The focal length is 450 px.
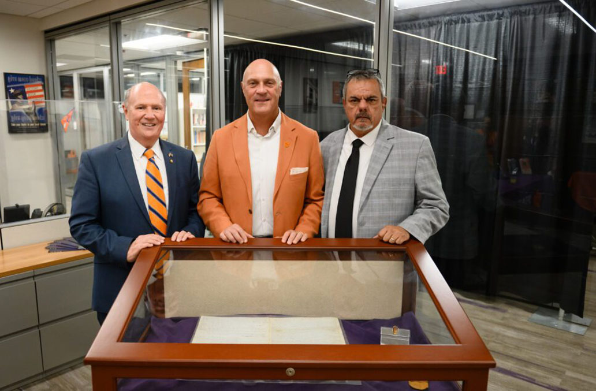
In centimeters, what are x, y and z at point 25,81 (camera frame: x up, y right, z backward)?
(154, -368, -610)

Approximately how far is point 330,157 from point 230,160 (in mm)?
426

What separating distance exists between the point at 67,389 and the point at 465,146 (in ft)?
10.8

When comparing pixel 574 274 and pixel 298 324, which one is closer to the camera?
pixel 298 324

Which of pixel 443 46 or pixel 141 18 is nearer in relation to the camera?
pixel 443 46

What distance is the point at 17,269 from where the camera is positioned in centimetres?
263

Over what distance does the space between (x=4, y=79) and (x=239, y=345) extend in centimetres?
650

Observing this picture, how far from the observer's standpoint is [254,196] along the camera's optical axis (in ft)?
6.31

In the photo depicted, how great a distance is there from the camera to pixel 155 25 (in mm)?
4523

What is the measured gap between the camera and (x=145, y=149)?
1.76 m

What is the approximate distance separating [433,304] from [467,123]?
2.90 meters

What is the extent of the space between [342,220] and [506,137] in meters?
2.28

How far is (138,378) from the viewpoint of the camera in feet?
2.74

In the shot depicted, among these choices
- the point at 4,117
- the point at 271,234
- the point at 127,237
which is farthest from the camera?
the point at 4,117

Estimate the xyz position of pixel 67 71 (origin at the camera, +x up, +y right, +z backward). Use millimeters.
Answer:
(1718, -3193, -6250)

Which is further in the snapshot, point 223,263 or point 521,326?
point 521,326

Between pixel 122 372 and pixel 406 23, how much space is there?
3211 mm

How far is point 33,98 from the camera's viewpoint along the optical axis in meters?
6.30

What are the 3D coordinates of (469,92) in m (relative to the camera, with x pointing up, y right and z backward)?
(0.81, 1.35, -3.54)

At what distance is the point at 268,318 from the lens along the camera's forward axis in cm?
109

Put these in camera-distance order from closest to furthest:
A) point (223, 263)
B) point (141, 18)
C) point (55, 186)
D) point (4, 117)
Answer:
point (223, 263), point (4, 117), point (55, 186), point (141, 18)

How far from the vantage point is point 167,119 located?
4.61 metres

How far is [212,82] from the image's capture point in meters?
3.94
